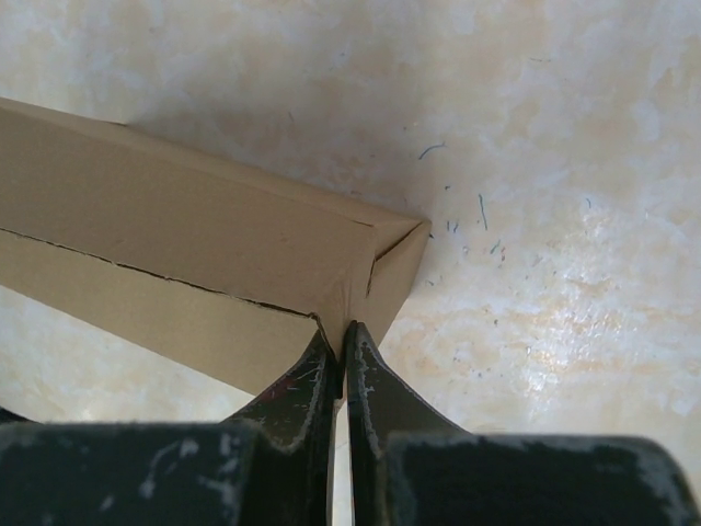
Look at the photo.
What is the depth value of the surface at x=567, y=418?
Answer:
The camera is 33.6 cm from the surface at x=567, y=418.
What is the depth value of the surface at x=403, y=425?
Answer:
The camera is 7.5 cm from the surface at x=403, y=425.
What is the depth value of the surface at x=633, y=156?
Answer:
The camera is 28.9 cm from the surface at x=633, y=156.
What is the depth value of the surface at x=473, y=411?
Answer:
The camera is 35.5 cm from the surface at x=473, y=411.
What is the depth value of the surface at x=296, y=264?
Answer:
The camera is 14.8 cm from the surface at x=296, y=264.
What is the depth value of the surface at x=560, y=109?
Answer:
The camera is 29.5 cm from the surface at x=560, y=109.
